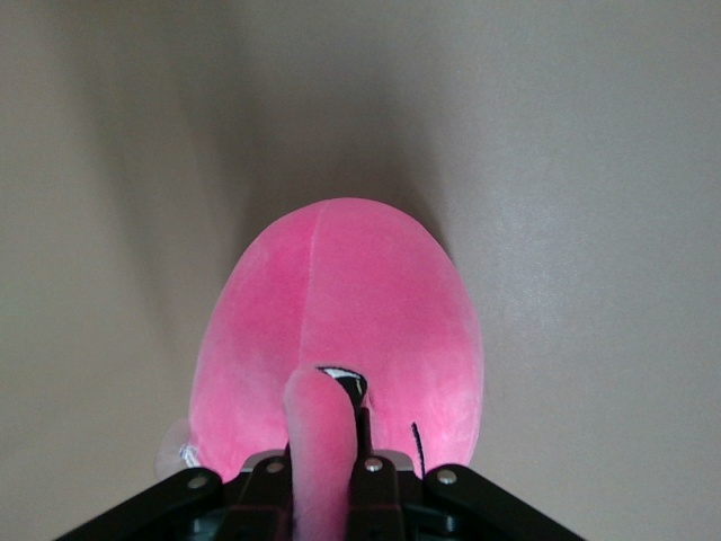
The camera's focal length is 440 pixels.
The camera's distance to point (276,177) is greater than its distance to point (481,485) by 7 inches.
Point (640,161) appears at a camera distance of 10 inches.
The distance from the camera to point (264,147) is 11 inches.
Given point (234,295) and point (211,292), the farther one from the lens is point (211,292).
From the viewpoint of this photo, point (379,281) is 7 inches away.
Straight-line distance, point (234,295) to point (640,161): 9 inches.
